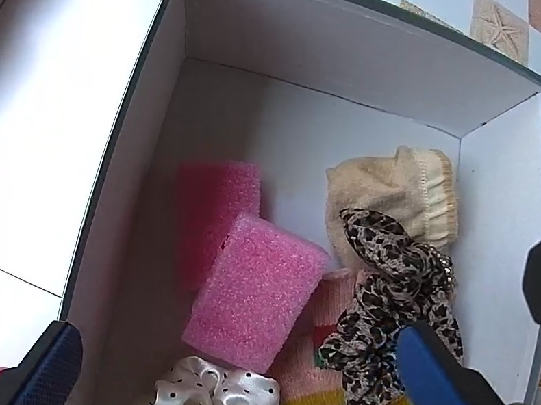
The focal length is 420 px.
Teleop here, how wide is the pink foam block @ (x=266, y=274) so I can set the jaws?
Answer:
4.6 centimeters
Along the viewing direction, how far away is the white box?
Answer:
24.8 centimeters
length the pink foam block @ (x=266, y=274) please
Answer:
6.9 centimeters
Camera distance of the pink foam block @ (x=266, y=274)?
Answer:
19.1 centimeters
